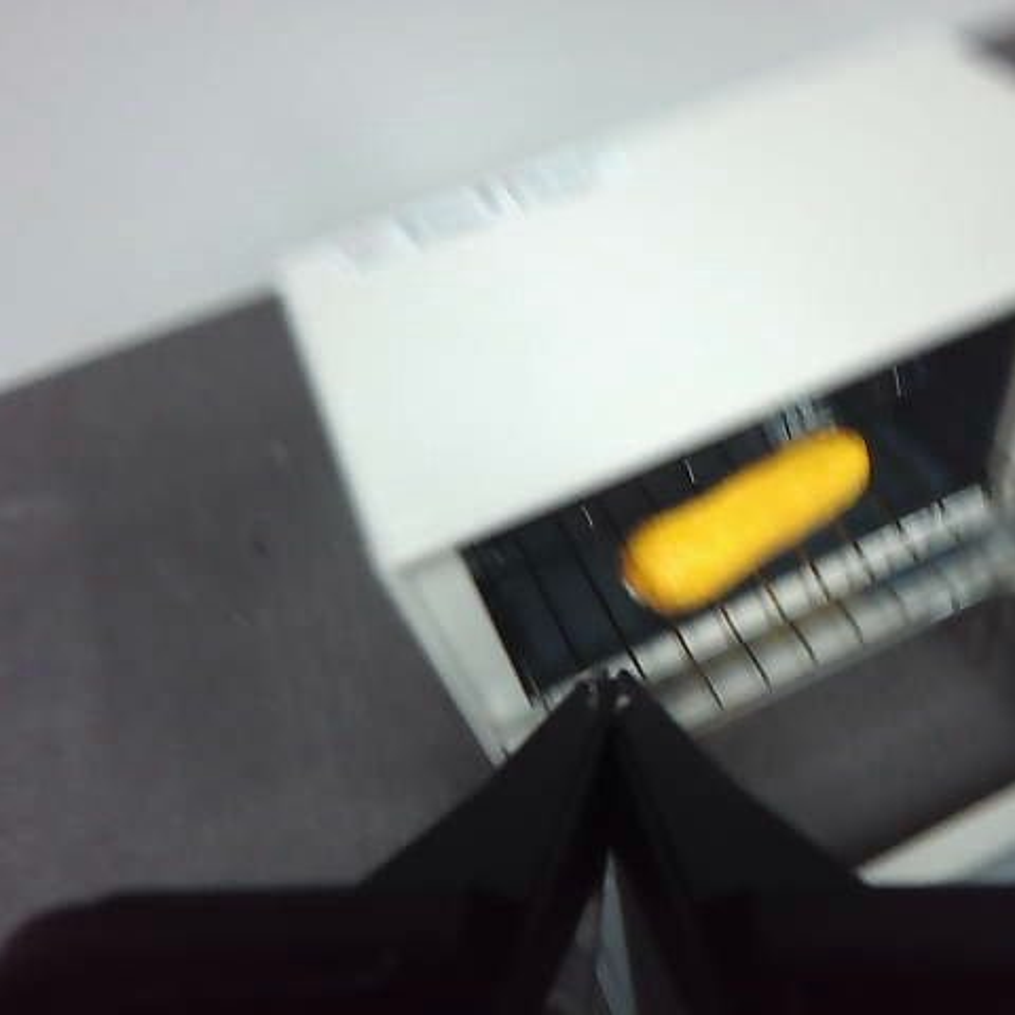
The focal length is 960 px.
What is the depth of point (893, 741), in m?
0.463
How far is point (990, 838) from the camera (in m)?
0.395
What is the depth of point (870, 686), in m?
0.482
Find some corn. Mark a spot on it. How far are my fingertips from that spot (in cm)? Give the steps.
Where the fingertips would meet: at (615, 739), depth: about 12.3 cm
Corn: at (745, 521), depth: about 41.7 cm
Ahead = object depth - fingertip depth = 41.7 - 12.3 = 29.4 cm
Right of the fingertips: about 5.9 cm
Down from the fingertips: about -2.4 cm
Distance = sqrt(ahead^2 + right^2 + down^2) = sqrt(29.4^2 + 5.9^2 + (-2.4)^2) = 30.1 cm
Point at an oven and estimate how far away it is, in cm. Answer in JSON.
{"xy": [762, 252], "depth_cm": 39.2}
